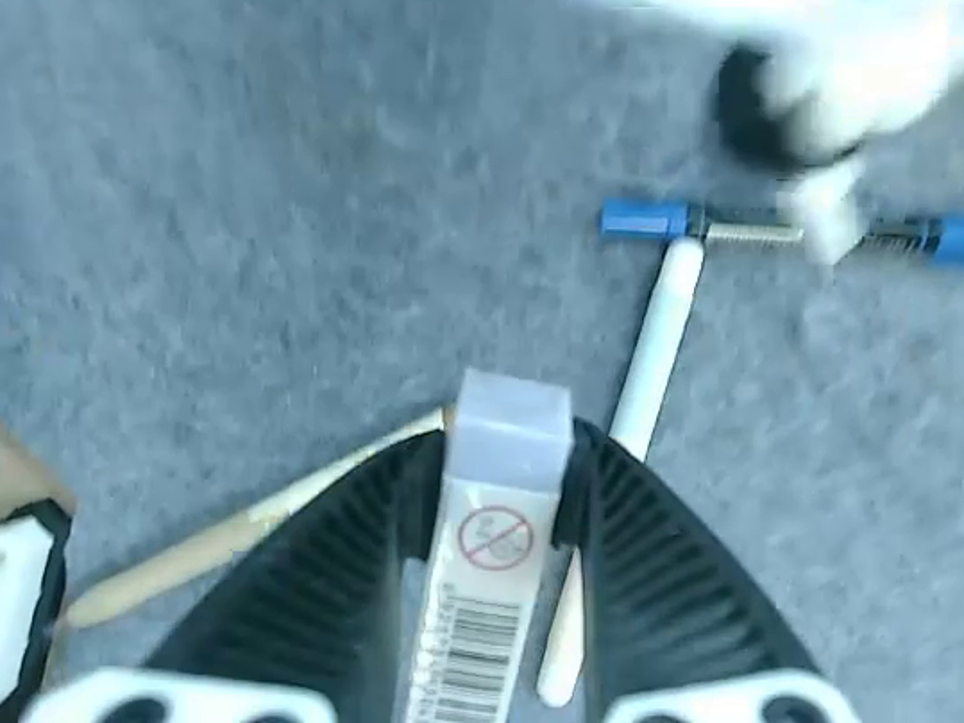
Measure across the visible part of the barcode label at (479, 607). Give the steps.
Actual size ≈ 1.7 cm
Endpoints: (425, 598), (530, 617)
Size in the image = √((530 - 425)² + (617 - 598)²) = 107 px
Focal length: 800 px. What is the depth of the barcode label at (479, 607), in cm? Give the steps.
Depth = focal length × actual size / size in the image = 800 × 1.7 / 107 = 12.7 cm
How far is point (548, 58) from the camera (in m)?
0.242
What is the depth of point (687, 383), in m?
0.249
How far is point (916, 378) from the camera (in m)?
0.252
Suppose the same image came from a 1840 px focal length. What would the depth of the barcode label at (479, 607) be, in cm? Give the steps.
Depth = focal length × actual size / size in the image = 1840 × 1.7 / 107 = 29.2 cm
